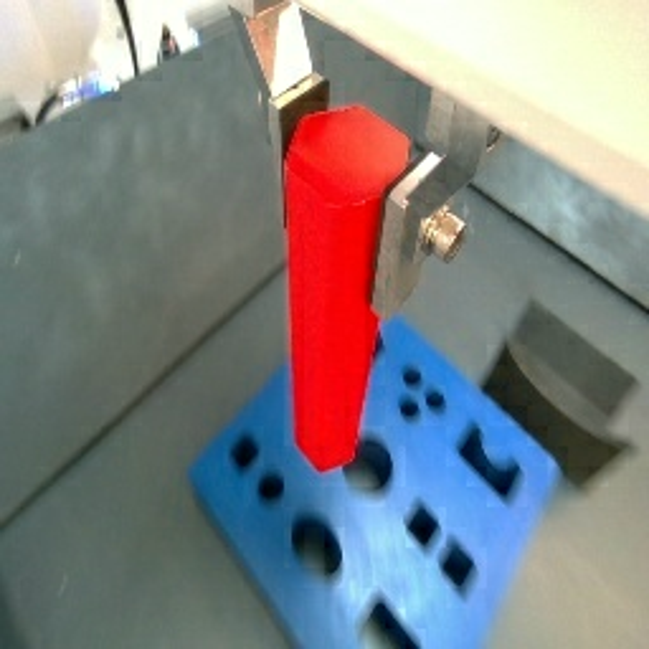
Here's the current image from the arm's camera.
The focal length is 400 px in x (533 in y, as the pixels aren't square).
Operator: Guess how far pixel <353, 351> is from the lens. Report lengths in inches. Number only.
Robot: 6.5
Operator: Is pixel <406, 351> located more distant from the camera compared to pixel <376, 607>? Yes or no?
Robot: Yes
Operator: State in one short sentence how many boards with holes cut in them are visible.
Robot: There is one board with holes.
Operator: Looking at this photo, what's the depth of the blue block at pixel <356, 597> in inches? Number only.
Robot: 11.3
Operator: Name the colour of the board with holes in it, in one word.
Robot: Blue
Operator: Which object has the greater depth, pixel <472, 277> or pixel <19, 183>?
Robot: pixel <472, 277>
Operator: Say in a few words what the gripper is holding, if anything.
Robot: A red hexagonal peg
